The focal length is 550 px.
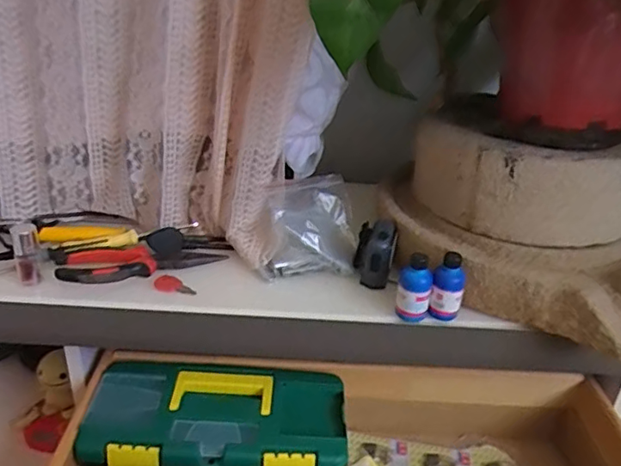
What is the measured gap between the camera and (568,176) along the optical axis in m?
0.46

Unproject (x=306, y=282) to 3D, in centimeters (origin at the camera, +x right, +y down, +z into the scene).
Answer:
(-0.4, 4.9, 54.0)

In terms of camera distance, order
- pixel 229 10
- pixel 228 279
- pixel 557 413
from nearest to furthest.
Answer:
pixel 229 10
pixel 228 279
pixel 557 413

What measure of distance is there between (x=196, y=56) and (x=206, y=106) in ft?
0.16

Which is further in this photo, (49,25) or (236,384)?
(236,384)

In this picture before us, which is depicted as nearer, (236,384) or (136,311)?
(136,311)

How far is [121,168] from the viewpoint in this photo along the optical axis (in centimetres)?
55.9

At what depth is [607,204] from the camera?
0.47 meters

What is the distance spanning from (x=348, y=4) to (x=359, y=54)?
0.115 feet

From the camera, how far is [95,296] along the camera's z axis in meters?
0.49

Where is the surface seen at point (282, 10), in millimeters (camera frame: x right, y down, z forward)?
(-23, -186, 456)

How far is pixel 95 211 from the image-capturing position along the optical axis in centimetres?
58.9

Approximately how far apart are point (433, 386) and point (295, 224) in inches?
10.18

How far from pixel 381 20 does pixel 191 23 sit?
0.624 ft

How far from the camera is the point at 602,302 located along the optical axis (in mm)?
445

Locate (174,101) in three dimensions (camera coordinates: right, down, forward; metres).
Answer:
(-0.128, -0.124, 0.513)

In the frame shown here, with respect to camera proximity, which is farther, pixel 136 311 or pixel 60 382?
pixel 60 382

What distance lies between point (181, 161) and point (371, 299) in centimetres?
23.5

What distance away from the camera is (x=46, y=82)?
1.703 feet

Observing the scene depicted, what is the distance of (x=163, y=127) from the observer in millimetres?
522

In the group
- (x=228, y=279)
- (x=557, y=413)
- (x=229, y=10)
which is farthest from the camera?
(x=557, y=413)

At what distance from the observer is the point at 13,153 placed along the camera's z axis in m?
0.55

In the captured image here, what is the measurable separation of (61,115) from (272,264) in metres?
0.25
